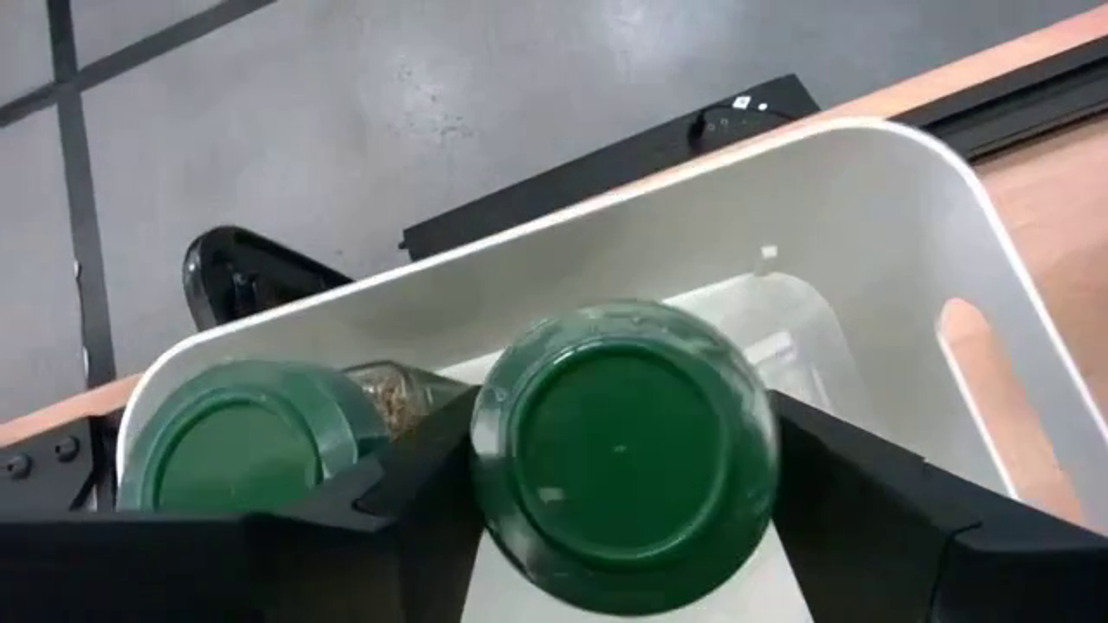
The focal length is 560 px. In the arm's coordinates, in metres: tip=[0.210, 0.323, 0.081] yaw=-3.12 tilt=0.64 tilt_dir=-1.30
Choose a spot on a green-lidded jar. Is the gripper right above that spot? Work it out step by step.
Green-lidded jar: pixel (624, 454)
Spot straight below the gripper: (611, 414)
Error right in the image ≈ 0.005 m
Error up in the image ≈ -0.008 m
Image right, in the arm's axes = (cos(yaw), sin(yaw)) = (cos(-3.12), sin(-3.12)) = (-1.000, -0.022)
Image up, in the arm's axes = (-sin(yaw), cos(yaw)) = (0.022, -1.000)
Move = error right · image right + error up · image up = 0.005 · (-1.000, -0.022) + (-0.008) · (0.022, -1.000) = (-0.005, 0.008) m
New position = tip + move = (0.210, 0.323) + (-0.005, 0.008) = (0.205, 0.331) m
Length of the move = √((-0.005)² + 0.008²) = 0.009 m
Lined up (within 0.02 m)? 0.009 < 0.02, so yes
